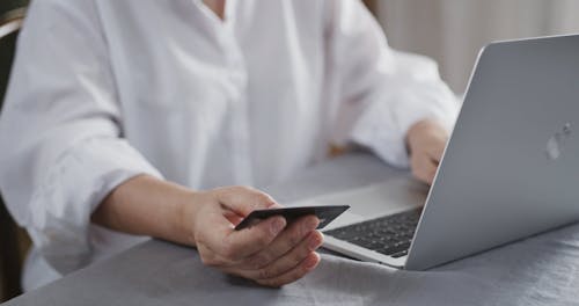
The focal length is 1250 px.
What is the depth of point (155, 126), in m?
1.308
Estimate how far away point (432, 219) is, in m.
0.929
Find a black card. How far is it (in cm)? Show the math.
Position in the image: (294, 215)
Endpoints: (235, 226), (349, 208)
Size in pixels = sqrt((349 - 235)**2 + (226 - 208)**2) = 115 px
Physical size ~ 8.2 cm
Depth = focal length * physical size / size in pixels = 1250 * 8.2 / 115 = 89.1 cm
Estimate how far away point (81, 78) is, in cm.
119.8
